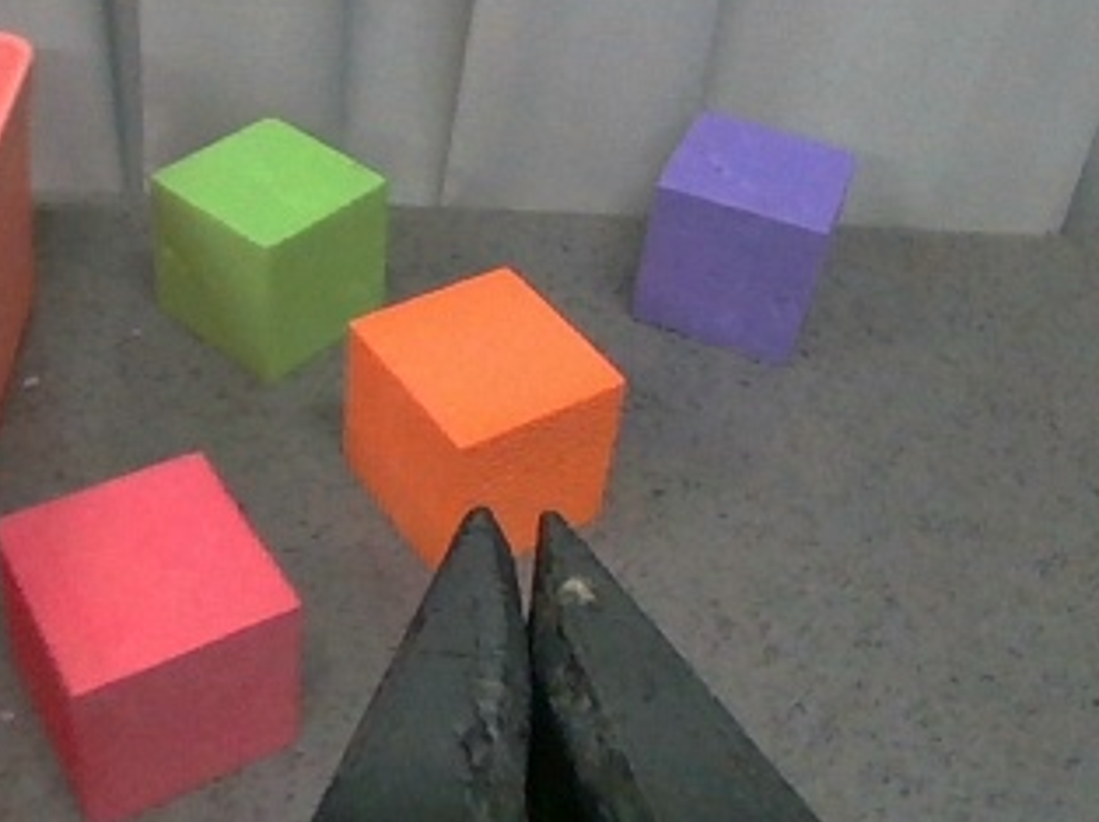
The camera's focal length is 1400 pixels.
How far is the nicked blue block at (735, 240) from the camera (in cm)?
51.9
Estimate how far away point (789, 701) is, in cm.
39.8
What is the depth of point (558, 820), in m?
0.082
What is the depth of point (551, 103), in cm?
55.8
